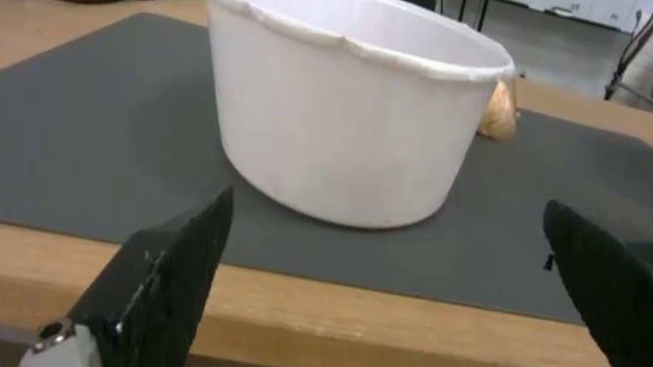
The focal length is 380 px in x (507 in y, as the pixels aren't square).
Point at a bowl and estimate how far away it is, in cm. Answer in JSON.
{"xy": [335, 105], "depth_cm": 20.2}
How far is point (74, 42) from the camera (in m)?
0.369
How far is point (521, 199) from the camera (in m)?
0.348
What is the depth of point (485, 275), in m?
0.250
